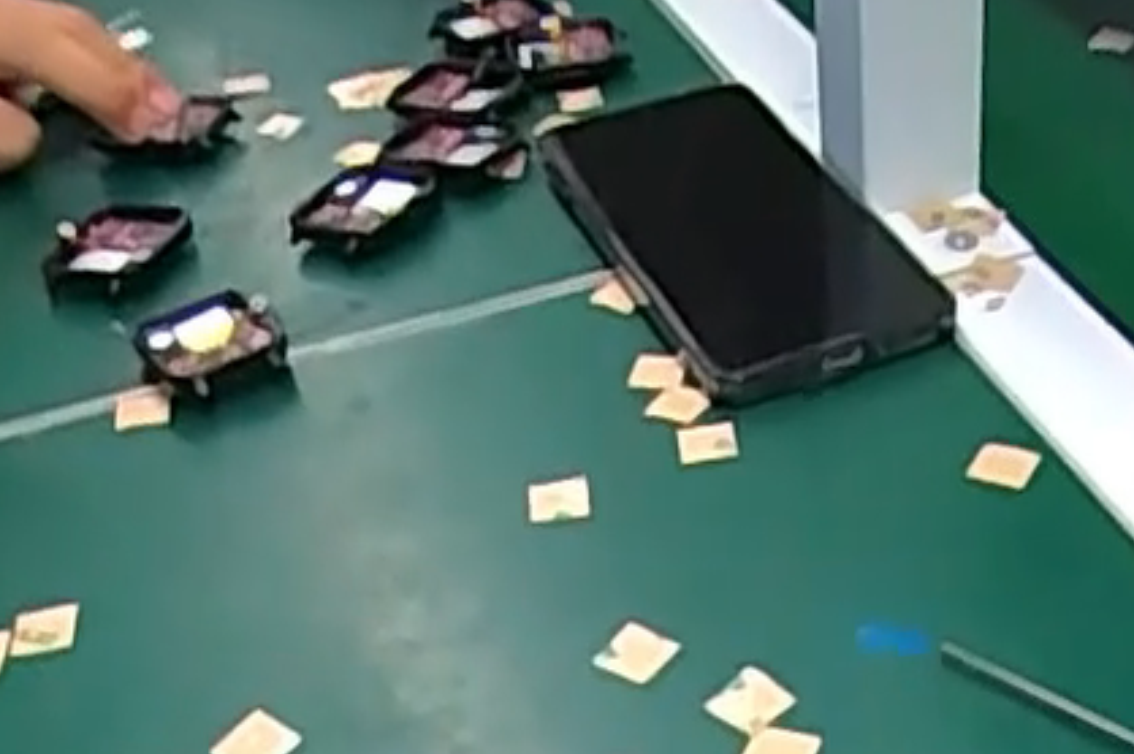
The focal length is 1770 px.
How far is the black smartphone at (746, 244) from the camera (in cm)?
55.4
